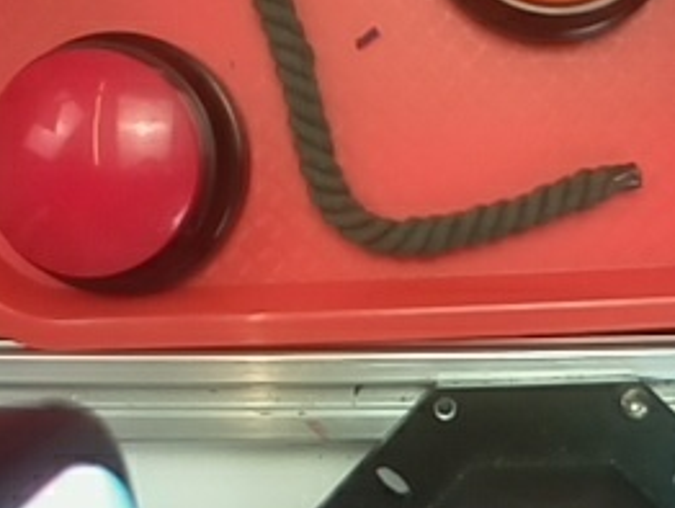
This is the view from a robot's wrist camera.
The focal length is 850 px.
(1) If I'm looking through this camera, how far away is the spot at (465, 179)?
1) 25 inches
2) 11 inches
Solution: 2
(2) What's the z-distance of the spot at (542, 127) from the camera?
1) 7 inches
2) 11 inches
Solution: 2
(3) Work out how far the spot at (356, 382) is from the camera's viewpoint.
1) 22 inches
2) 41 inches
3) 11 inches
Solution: 3
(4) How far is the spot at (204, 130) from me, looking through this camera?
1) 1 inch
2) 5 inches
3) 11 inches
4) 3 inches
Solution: 3
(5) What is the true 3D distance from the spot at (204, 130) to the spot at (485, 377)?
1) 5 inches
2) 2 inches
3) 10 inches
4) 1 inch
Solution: 1
